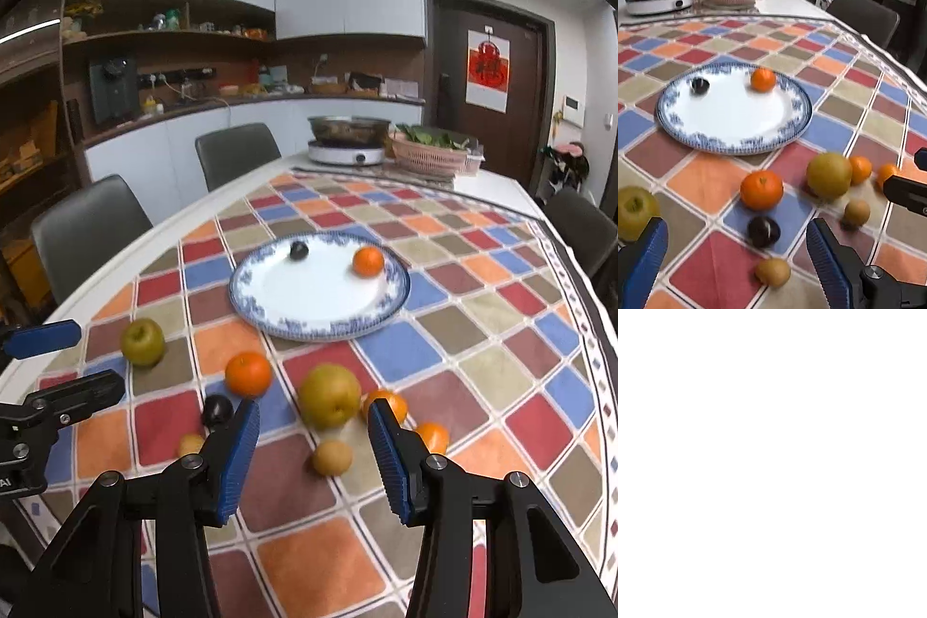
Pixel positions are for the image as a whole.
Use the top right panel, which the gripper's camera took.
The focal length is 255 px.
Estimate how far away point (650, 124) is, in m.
0.33
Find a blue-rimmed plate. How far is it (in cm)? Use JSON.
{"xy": [735, 146], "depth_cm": 28.7}
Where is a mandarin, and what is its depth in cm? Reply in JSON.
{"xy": [763, 80], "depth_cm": 37.0}
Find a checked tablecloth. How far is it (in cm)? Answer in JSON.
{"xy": [707, 294], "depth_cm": 18.6}
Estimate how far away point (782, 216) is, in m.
0.24
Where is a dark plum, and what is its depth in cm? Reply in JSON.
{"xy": [699, 85], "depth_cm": 36.6}
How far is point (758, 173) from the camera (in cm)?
23.7
